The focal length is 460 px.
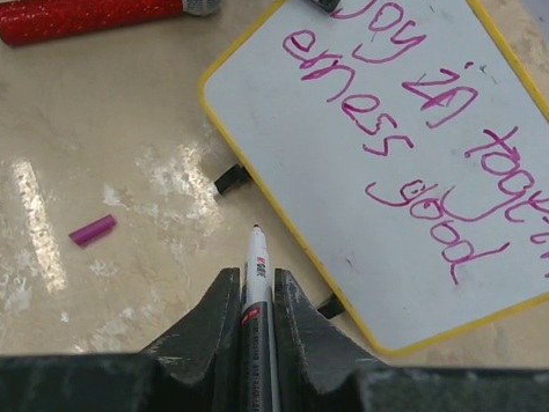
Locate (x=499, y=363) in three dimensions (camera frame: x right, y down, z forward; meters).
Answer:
(0.216, 0.152, 0.434)

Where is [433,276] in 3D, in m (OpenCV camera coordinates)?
(0.126, 0.056, 0.363)

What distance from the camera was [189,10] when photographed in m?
0.493

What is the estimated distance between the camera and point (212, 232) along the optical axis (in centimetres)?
43.3

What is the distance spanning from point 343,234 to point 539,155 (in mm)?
154

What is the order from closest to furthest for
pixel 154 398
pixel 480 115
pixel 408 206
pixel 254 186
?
1. pixel 154 398
2. pixel 480 115
3. pixel 408 206
4. pixel 254 186

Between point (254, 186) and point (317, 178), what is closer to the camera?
point (317, 178)

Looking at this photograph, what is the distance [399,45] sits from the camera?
1.052 feet

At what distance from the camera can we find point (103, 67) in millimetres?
474

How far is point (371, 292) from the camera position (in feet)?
1.278

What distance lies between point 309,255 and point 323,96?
0.459ft

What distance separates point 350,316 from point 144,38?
361 mm

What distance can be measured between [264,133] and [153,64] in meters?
0.184

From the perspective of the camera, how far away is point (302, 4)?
1.112 feet

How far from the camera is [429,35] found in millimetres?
313

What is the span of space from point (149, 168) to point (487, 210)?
0.985ft

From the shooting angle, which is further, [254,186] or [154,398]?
[254,186]

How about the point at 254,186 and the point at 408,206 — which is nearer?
the point at 408,206

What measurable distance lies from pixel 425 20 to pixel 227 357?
29.6cm

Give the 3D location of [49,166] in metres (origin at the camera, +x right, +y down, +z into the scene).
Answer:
(-0.215, -0.038, 0.429)

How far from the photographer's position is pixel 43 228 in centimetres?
40.9

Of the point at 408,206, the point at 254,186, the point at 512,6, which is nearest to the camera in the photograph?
the point at 408,206

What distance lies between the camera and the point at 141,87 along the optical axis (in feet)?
1.555
